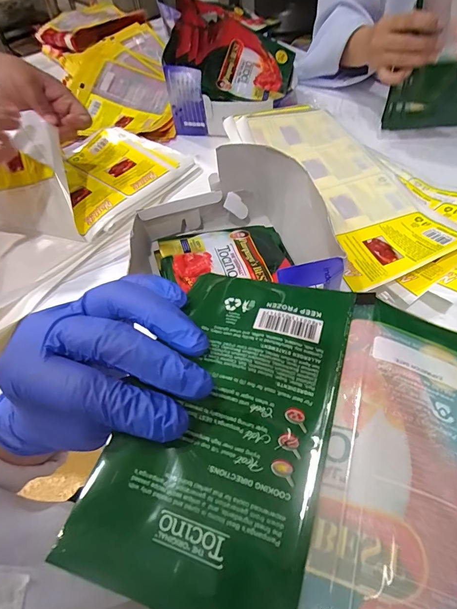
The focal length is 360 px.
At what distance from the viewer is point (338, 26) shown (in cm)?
67.7

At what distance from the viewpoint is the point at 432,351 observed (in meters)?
0.16

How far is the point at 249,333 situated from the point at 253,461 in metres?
0.06

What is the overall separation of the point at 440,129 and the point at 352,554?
680 millimetres

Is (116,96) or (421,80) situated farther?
(116,96)

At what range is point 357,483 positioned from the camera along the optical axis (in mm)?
126

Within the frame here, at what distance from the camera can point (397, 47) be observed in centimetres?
48.6

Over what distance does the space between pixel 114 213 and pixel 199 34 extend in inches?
14.90

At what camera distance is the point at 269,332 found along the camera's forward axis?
16.7 cm

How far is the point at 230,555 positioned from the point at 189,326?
0.275 feet

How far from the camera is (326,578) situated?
0.11m

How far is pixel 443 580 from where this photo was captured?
0.350 ft

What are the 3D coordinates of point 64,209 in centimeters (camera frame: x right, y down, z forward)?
(-20.7, -11.9, 46.3)

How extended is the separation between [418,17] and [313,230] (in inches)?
13.36

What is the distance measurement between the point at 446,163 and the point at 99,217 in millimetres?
545

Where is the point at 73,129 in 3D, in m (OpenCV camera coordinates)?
(-0.206, -0.233, 0.489)

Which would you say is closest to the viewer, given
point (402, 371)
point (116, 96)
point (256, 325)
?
point (402, 371)

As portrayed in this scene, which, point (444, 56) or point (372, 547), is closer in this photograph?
point (372, 547)

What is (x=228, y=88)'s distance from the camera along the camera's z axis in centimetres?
61.3

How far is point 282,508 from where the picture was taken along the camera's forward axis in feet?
0.41

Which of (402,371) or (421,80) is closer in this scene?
(402,371)

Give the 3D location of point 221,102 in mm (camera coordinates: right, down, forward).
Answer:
(-11, -329, 593)

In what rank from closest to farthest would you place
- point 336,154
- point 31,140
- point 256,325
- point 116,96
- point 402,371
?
point 402,371 → point 256,325 → point 31,140 → point 336,154 → point 116,96
